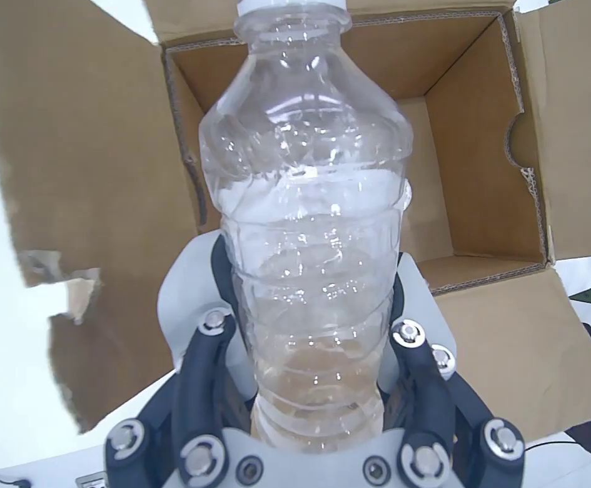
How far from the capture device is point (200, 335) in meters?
0.083

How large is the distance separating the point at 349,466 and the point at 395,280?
7.0 centimetres

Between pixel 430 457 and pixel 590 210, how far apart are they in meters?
0.301

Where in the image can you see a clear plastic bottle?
(304, 191)

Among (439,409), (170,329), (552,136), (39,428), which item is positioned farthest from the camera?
(39,428)

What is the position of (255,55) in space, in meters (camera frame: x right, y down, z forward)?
(-0.011, -0.053, 0.086)

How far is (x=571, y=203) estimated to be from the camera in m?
0.236

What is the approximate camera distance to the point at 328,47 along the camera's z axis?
84 mm

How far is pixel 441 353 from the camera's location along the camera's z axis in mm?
84

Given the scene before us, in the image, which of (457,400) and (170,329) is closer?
(457,400)

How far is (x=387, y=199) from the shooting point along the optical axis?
8.5cm

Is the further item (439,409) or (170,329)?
(170,329)

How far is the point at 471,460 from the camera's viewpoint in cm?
6.1

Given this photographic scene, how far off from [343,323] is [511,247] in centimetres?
27.5

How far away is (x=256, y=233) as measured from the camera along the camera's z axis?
0.085m

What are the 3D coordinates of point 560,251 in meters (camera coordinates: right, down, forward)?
(0.238, 0.006, 0.245)

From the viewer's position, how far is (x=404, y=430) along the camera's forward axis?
0.197ft

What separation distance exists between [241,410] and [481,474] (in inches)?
2.39
